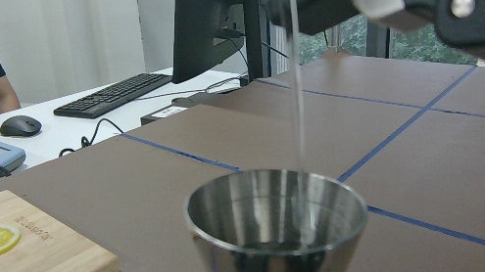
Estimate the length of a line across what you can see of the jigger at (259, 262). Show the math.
True size ≈ 3.7 cm
Opposite edges: (203, 262), (349, 262)
Size in the image = 349 - 203 = 146 px
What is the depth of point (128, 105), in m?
1.332
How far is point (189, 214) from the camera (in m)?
0.123
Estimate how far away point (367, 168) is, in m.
0.625
